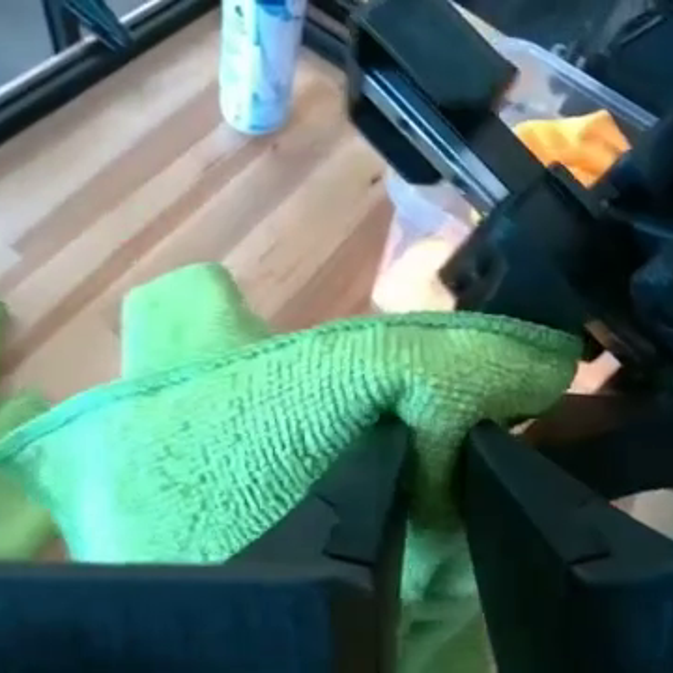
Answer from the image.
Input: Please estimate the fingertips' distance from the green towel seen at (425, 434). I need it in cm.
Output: 1.0 centimetres
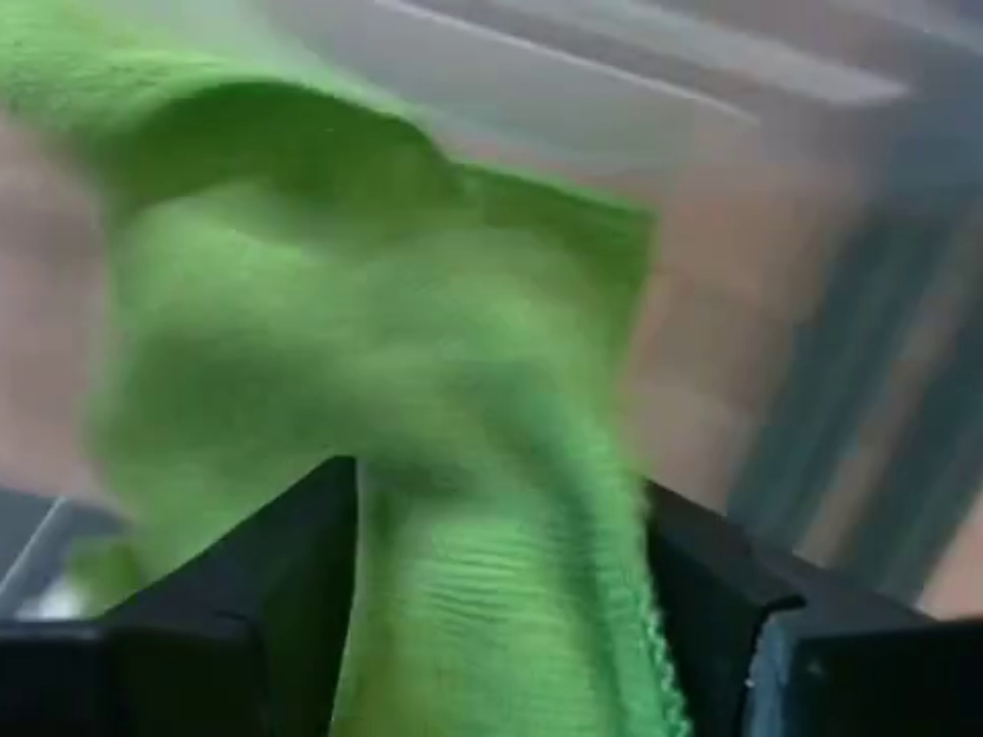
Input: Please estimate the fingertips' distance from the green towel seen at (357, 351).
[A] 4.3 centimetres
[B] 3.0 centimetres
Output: B
